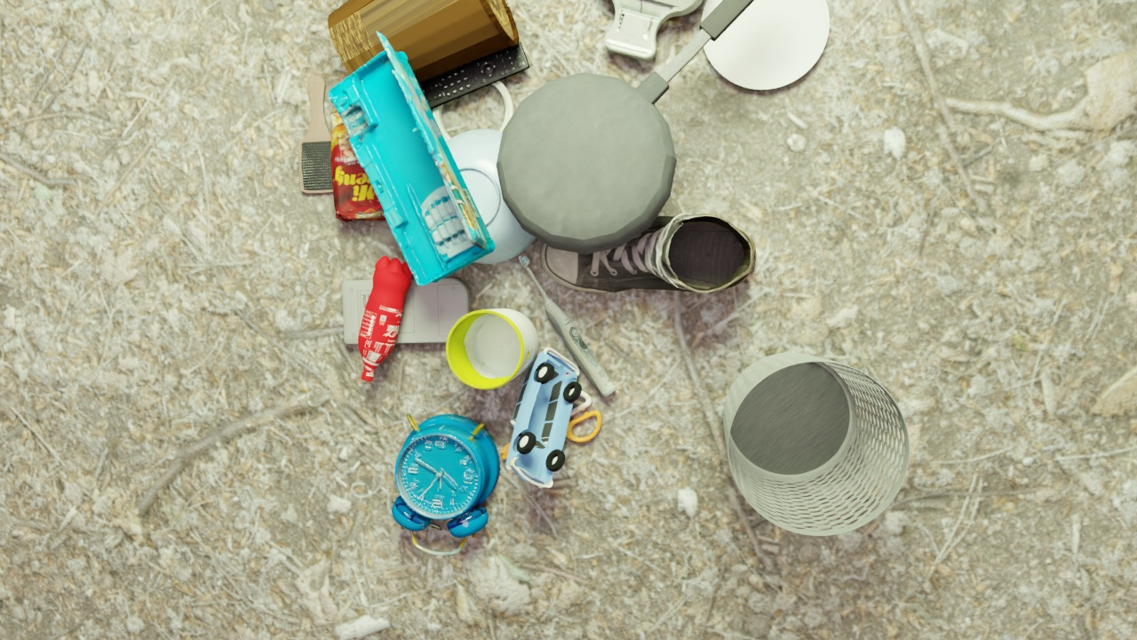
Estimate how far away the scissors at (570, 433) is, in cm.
93.1
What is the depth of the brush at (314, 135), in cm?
94.7
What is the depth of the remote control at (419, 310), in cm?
94.2
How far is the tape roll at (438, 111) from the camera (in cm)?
92.3
